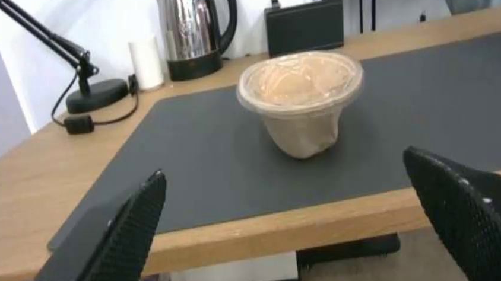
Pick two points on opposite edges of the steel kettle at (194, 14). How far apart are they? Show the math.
True size ≈ 19.6 cm
Edges: (160, 18), (236, 10)
Size in pixels = sqrt((236 - 160)^2 + (18 - 10)^2) = 76 px
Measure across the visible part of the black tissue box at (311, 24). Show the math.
True size ≈ 19.7 cm
Edges: (266, 31), (343, 20)
Size in pixels = sqrt((343 - 266)^2 + (31 - 20)^2) = 78 px
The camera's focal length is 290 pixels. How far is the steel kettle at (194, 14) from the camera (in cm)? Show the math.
Distance = focal length * true size / size in pixels = 290 * 19.6 / 76 = 74.8 cm
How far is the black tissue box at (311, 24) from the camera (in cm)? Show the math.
Distance = focal length * true size / size in pixels = 290 * 19.7 / 78 = 73.2 cm
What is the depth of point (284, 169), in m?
0.330
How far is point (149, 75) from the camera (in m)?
0.704
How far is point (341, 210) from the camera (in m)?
0.258
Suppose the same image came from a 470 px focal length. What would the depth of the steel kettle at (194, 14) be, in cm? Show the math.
Distance = focal length * true size / size in pixels = 470 * 19.6 / 76 = 121.2 cm
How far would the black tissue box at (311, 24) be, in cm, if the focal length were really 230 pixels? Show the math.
Distance = focal length * true size / size in pixels = 230 * 19.7 / 78 = 58.1 cm
